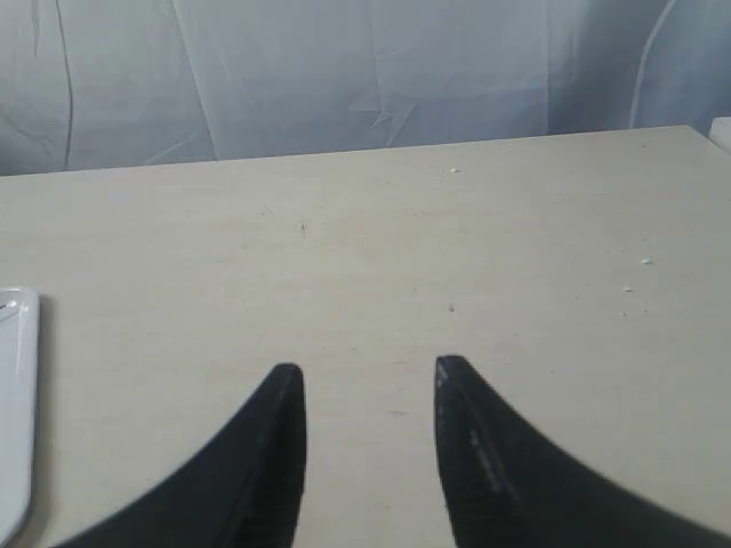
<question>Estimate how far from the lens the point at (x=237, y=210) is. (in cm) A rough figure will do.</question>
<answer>57 centimetres</answer>
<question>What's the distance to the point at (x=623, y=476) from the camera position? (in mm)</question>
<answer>292 millimetres</answer>
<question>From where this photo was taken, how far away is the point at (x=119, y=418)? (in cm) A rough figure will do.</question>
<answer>35 centimetres</answer>
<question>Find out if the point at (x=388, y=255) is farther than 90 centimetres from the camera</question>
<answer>no</answer>
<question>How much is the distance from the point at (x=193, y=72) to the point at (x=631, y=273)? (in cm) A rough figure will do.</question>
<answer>62 centimetres</answer>
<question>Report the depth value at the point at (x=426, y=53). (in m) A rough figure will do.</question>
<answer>0.73 metres</answer>
